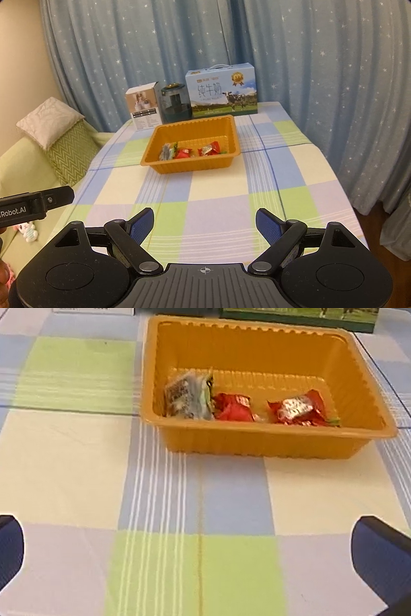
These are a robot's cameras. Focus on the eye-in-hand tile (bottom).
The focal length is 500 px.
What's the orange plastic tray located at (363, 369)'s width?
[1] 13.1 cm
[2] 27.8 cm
2
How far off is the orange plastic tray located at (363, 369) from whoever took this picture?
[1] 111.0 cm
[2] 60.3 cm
2
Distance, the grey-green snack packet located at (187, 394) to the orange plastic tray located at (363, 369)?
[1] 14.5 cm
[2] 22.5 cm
2
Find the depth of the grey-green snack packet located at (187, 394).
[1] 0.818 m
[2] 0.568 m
2
